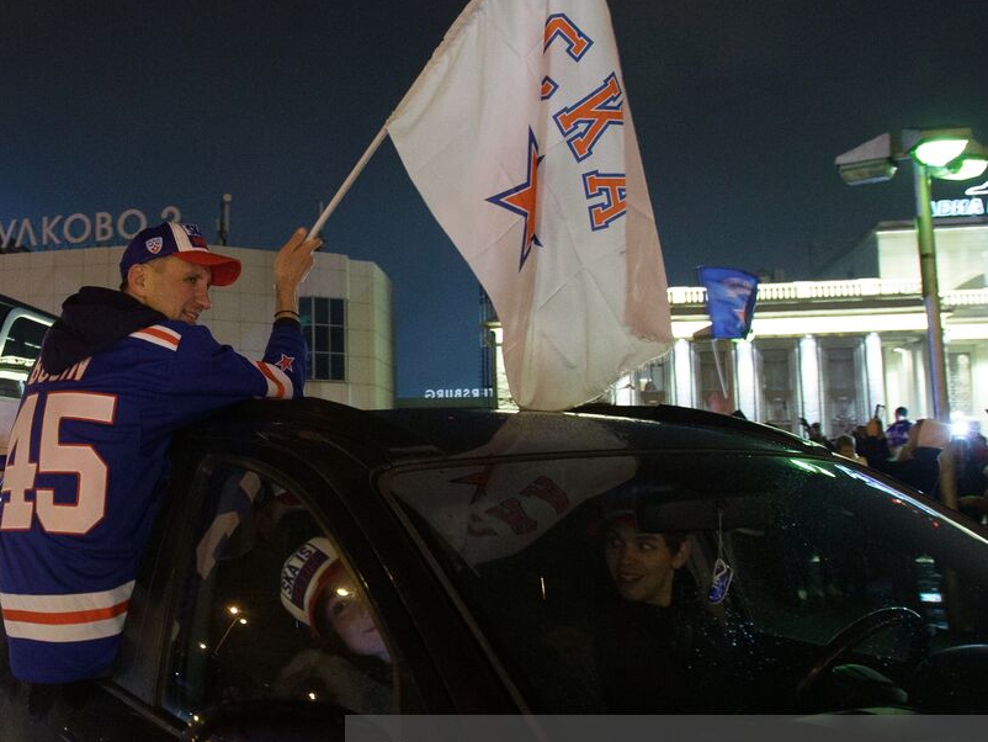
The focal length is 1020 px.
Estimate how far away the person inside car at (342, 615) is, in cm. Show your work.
Opposite edges: (324, 537), (324, 698)
Physical span: about 28.8 cm
Apparent span = 698 - 537 = 161 px
Distance = focal length * physical span / apparent span = 1020 * 28.8 / 161 = 182.5 cm
